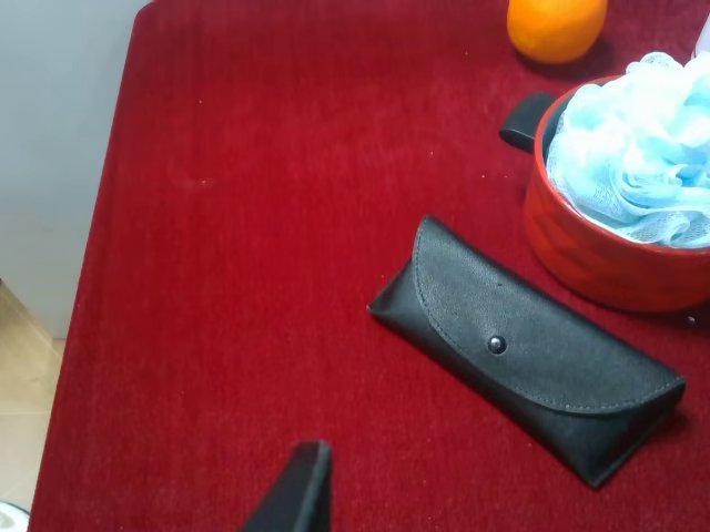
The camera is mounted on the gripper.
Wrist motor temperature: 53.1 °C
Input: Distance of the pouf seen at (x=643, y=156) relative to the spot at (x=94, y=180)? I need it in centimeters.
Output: 69.0
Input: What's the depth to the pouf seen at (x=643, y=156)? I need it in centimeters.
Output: 34.7
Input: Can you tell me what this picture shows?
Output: A red cloth-covered surface holds a black snap-closure case, a red pot with a light blue mesh pouf in it, and an orange.
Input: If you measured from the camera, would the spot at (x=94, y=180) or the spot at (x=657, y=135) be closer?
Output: spot at (x=657, y=135)
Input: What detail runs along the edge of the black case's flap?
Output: A line of stitching
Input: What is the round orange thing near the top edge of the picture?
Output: An orange fruit
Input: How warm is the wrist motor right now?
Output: 53.1 °C
